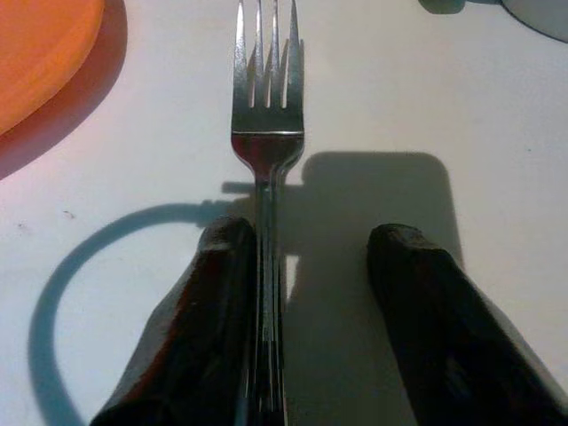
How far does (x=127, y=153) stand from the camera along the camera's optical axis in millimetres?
123

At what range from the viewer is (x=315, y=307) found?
97mm

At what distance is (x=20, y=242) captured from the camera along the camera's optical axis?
0.105 m

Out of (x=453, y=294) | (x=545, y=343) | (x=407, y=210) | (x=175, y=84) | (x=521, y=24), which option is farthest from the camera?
(x=521, y=24)

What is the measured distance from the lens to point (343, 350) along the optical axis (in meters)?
0.091

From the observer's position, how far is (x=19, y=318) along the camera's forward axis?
9.4 centimetres

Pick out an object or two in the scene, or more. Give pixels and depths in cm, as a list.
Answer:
- fork (264, 133): 12.6 cm

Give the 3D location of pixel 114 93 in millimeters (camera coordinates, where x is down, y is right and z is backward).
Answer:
(-44, -64, -136)

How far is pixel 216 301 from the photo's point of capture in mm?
67

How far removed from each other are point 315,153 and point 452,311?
73 mm

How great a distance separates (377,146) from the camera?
127 millimetres

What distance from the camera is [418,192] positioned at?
0.392 ft

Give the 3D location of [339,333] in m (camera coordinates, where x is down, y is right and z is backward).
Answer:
(0.032, 0.014, -0.093)

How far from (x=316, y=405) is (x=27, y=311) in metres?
0.078

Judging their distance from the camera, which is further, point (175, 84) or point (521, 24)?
point (521, 24)

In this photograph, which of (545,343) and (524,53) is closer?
(545,343)

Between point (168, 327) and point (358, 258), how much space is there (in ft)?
0.198

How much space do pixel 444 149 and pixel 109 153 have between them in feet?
0.381
